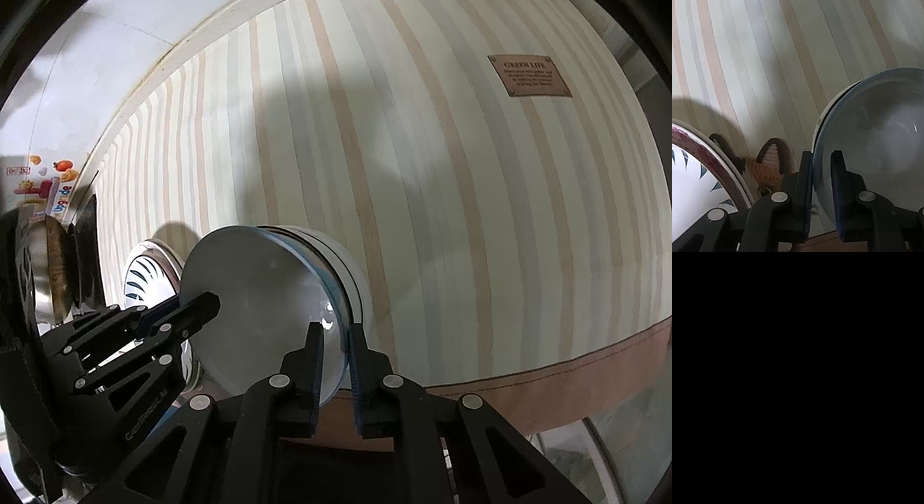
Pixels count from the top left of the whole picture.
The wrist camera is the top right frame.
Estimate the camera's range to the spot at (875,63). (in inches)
7.6 in

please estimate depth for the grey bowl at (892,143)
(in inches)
5.9 in

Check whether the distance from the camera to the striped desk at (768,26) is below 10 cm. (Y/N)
N

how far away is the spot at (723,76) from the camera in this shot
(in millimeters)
199 mm

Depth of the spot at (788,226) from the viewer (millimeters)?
72 mm

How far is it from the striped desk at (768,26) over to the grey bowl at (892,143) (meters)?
0.162 m

